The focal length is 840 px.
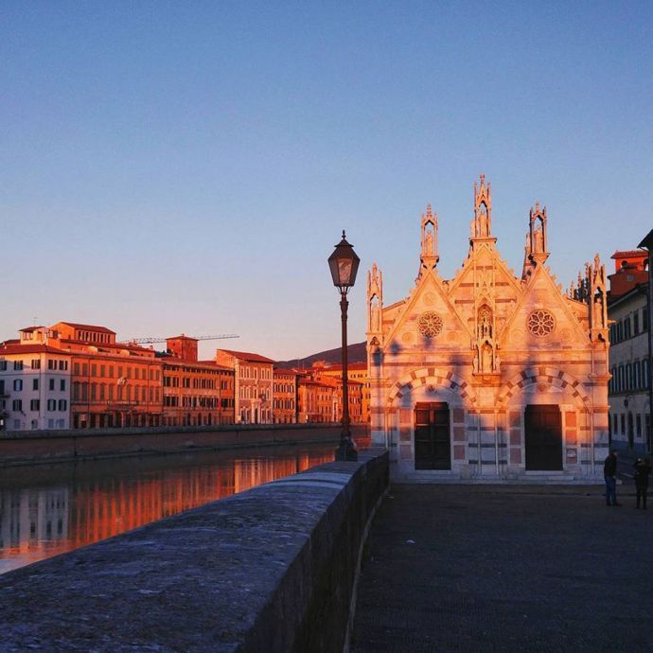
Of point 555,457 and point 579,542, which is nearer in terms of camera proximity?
point 579,542

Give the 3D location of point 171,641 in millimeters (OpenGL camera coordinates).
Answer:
(-385, -782, -2090)

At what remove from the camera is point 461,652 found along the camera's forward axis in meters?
7.36

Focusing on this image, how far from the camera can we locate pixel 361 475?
12828 mm

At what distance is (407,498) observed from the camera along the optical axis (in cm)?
2305

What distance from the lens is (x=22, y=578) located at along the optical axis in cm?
280

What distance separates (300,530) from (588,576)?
302 inches

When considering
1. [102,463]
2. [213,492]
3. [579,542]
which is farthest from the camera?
[102,463]

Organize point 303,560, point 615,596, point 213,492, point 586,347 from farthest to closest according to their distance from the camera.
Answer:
point 213,492 → point 586,347 → point 615,596 → point 303,560

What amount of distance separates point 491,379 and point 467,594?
1893 centimetres

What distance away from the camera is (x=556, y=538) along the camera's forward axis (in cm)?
1457

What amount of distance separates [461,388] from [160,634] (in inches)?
1065

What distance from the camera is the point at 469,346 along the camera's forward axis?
28.9 m

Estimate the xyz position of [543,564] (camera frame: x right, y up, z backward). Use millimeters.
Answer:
(3031, -3321, -11734)

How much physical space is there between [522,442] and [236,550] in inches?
1026

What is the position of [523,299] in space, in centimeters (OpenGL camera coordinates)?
(676, 92, -2881)

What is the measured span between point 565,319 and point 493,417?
13.6 feet

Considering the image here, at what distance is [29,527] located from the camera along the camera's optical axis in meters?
32.3

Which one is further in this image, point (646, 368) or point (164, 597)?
point (646, 368)

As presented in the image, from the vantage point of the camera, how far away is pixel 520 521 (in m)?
17.3

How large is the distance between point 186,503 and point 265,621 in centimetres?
3775

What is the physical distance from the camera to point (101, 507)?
38.3m

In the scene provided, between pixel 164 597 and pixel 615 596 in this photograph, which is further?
pixel 615 596
